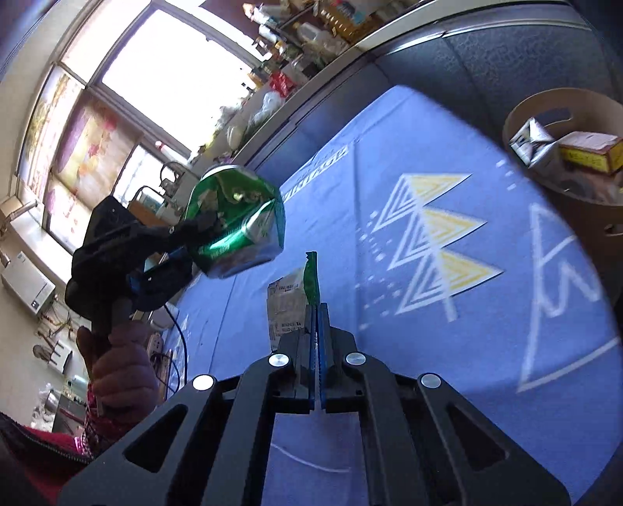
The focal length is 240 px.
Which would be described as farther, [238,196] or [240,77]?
[240,77]

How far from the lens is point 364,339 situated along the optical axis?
151 mm

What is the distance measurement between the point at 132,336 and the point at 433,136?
0.348 m

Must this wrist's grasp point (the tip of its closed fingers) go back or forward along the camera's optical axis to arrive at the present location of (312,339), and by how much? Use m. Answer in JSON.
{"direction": "back", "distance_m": 0.032}

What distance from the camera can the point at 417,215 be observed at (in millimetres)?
171

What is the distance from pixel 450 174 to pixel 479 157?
2.9cm

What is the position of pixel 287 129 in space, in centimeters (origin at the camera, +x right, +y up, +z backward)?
(-8.6, 41.1, -71.0)

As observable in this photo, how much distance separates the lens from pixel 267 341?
0.234 metres

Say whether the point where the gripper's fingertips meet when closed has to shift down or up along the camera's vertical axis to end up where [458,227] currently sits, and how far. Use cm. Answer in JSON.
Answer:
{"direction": "up", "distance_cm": 5.4}

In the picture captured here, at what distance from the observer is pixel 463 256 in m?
0.125

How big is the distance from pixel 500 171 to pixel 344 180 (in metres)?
0.198

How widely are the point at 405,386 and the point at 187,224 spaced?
197mm

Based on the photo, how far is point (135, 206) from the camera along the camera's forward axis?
1141 mm

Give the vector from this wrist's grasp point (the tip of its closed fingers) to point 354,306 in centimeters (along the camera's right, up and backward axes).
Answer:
(2.9, -0.2, -4.6)

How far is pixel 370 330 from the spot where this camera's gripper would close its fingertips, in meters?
0.046

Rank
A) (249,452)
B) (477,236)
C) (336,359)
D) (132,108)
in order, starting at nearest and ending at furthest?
(249,452) < (336,359) < (477,236) < (132,108)

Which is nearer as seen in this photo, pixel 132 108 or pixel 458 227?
pixel 458 227

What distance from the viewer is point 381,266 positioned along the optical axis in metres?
0.175

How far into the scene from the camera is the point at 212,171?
199 mm

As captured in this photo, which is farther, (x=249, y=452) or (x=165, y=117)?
(x=165, y=117)

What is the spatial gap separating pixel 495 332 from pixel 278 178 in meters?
0.789

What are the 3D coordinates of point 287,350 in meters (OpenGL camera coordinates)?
(-0.010, -0.038, -0.090)

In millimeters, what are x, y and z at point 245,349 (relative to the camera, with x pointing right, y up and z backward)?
(-80, -111, -259)

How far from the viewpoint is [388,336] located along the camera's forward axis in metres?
0.139

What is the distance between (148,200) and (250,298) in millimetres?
1361

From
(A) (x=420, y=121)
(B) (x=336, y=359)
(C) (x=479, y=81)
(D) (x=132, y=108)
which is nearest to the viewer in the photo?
(B) (x=336, y=359)

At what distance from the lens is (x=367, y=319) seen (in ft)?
0.520
